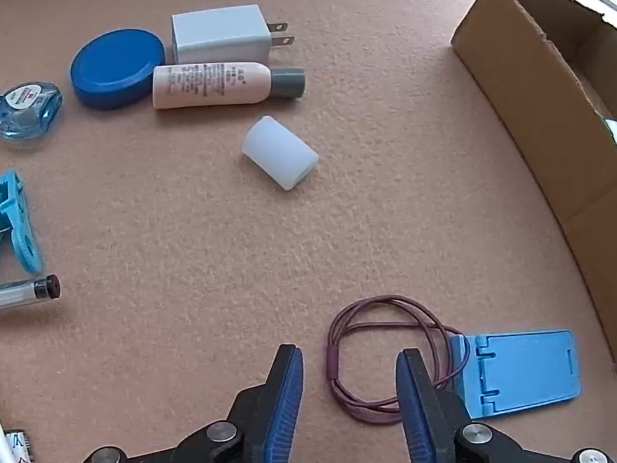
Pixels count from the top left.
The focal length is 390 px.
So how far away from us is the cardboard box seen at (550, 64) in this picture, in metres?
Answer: 0.174
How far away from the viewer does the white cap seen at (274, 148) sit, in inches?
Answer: 6.1
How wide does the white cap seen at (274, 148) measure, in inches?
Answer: 0.8
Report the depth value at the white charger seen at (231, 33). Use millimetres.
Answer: 159
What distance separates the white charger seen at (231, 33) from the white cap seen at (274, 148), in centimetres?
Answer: 6.6
